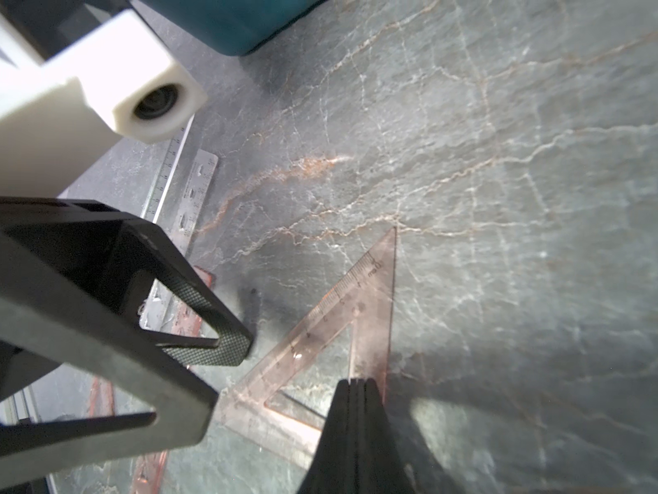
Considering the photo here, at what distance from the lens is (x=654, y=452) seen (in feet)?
0.19

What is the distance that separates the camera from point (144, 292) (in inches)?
5.49

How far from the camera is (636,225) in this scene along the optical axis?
0.06 m

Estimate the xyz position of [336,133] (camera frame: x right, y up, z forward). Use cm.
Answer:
(0.4, 5.1, 13.2)

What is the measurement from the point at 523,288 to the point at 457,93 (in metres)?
0.07

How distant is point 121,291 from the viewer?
132mm

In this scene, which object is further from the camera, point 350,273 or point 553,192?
point 350,273

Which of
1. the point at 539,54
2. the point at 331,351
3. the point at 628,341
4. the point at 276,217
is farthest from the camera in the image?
the point at 276,217

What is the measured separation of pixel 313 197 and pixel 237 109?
10.3 centimetres

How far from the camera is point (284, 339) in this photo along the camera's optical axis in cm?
13.2

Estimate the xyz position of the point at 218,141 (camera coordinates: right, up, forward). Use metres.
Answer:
(-0.078, 0.070, 0.203)

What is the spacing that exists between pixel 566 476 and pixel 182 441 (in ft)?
0.35

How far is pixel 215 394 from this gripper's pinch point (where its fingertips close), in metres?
0.05

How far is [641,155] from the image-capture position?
6.5 centimetres

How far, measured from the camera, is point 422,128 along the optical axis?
0.343ft

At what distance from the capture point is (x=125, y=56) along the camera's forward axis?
2.99 inches

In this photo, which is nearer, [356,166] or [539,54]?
[539,54]

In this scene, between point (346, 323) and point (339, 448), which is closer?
point (339, 448)

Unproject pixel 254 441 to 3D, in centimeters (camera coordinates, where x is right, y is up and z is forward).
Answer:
(-3.4, -8.4, 13.4)

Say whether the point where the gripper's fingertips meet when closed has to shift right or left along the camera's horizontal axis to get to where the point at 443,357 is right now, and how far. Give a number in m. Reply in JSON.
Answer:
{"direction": "right", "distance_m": 0.029}

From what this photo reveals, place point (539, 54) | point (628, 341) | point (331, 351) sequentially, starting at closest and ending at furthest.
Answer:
point (628, 341) < point (539, 54) < point (331, 351)

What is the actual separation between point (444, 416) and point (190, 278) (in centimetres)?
11.7

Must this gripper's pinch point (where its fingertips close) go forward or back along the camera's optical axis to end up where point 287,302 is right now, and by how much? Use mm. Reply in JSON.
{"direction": "forward", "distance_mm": 39}

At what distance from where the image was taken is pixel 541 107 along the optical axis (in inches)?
3.16

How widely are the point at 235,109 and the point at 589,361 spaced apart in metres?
0.22

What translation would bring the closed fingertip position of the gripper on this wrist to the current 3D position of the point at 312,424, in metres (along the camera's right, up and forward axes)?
(-0.015, -0.019, 0.019)
